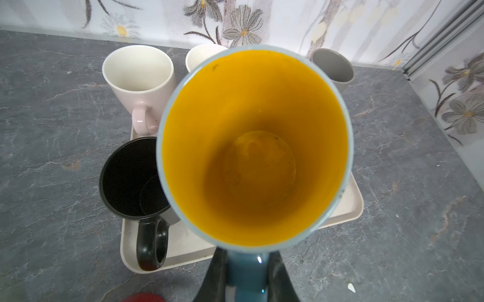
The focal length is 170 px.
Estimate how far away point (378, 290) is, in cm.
25.4
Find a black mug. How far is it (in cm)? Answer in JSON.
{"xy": [131, 184], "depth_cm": 21.0}
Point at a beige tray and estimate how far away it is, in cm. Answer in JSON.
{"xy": [189, 249], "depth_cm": 22.6}
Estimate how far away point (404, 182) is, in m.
0.35
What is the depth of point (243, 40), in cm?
44.1
